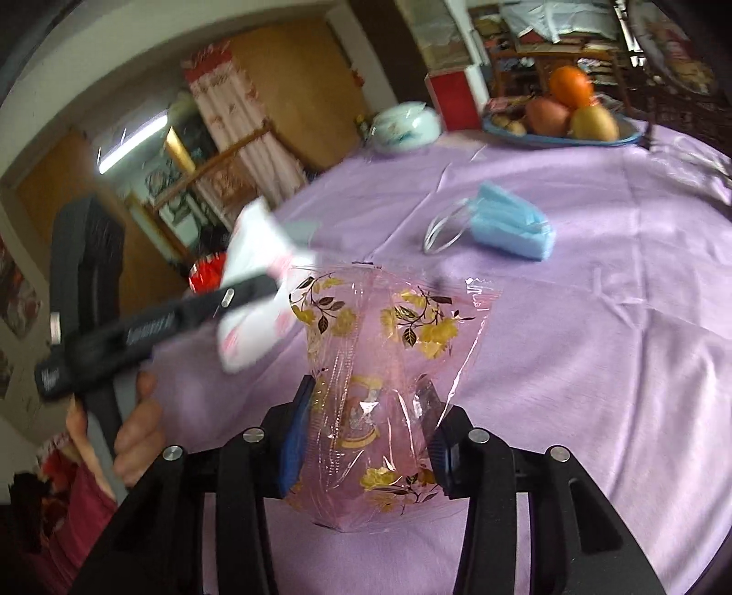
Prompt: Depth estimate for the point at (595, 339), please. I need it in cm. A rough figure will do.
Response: 13 centimetres

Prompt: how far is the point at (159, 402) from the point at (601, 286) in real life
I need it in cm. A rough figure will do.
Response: 42 centimetres

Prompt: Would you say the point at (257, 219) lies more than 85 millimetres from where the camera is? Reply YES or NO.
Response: YES

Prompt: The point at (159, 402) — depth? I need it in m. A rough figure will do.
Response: 0.23 metres

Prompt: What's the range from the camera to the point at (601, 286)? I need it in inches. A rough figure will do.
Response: 6 inches

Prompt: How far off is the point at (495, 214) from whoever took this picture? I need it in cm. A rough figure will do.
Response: 19 centimetres

